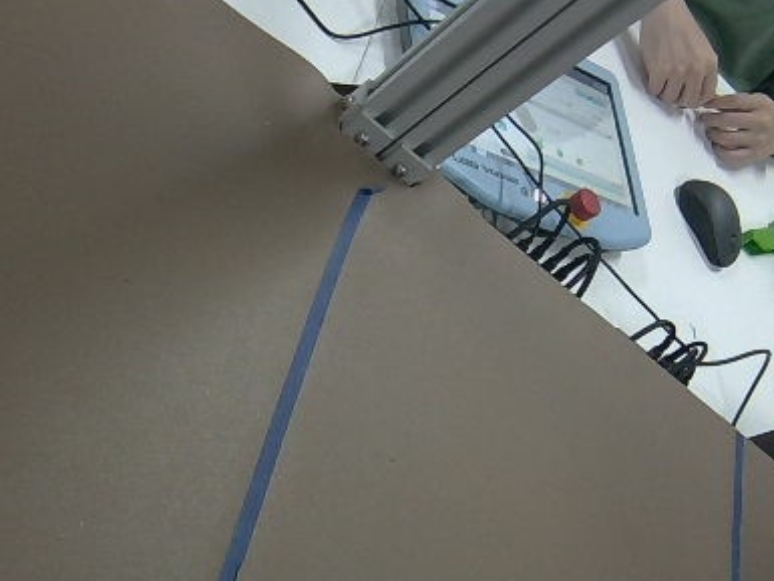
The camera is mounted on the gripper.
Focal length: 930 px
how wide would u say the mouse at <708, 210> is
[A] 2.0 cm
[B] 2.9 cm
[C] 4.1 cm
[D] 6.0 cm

[D]

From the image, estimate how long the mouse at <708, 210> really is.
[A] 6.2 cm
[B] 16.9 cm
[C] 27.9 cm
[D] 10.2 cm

[D]

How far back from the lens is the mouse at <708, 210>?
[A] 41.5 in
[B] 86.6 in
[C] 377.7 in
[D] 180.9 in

[A]

